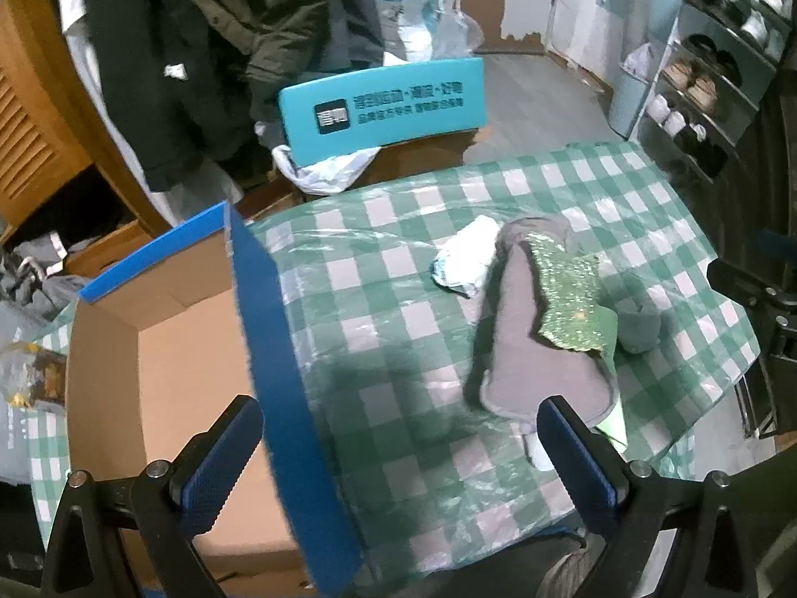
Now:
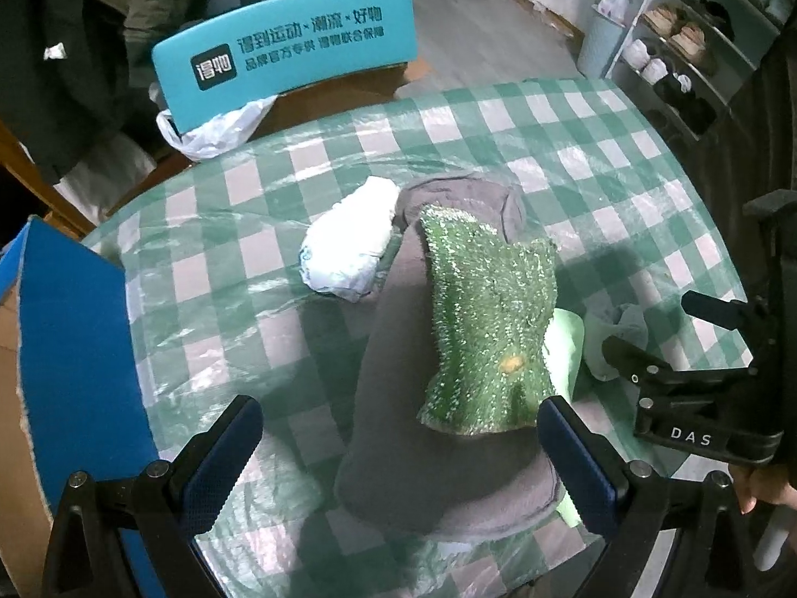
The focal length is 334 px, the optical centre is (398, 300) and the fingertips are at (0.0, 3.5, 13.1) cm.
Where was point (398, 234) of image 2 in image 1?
[498, 254]
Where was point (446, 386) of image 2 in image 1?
[553, 316]
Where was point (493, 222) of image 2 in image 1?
[561, 244]
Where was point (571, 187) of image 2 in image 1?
[605, 228]
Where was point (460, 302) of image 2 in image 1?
[553, 279]
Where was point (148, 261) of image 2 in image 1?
[304, 259]
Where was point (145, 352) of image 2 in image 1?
[305, 324]
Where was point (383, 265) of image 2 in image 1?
[489, 273]
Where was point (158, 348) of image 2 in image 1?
[317, 321]
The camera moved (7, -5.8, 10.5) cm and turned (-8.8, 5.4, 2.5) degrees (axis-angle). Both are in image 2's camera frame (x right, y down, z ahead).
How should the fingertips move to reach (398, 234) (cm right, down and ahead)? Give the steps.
In image 1: (498, 254)
Lens distortion: too large to triangulate
Depth ≈ 25.0 cm
Right of the camera = (x - centre x) · depth / focal length = (398 - 398) · 25.0 / 334 = 0.0 cm
Down from the camera = (y - centre y) · depth / focal length = (234 - 300) · 25.0 / 334 = -4.9 cm
From the fingertips = (right, down, depth) - fingertips = (0.0, -4.9, 25.0) - (0.0, 3.5, 13.1) = (0.0, -8.4, 11.9) cm
Between the fingers? no
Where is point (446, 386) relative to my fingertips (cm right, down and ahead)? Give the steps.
In image 1: (553, 316)
Lens distortion: small
Without the rotation = (553, 316) rotated by (8.8, -5.4, -2.5) degrees = (516, 259)
Disparity in y = 259 - 386 = -127 px
Pixels from centre = 259 - 300 = -41 px
Depth = (focal length · move down - pixels from centre · move ahead) / disparity = (334 · (-5.8) - (-41) · 10.5) / (-127) = (-1937.2 - (-430.5)) / (-127) = -1506.7 / (-127) = 11.9 cm
Right of the camera ≈ 1.8 cm
Down from the camera ≈ 3.2 cm
From the fingertips = (right, down, depth) - fingertips = (1.8, 3.2, 11.9) - (0.0, 3.5, 13.1) = (1.8, -0.3, -1.2) cm
Between the fingers? yes
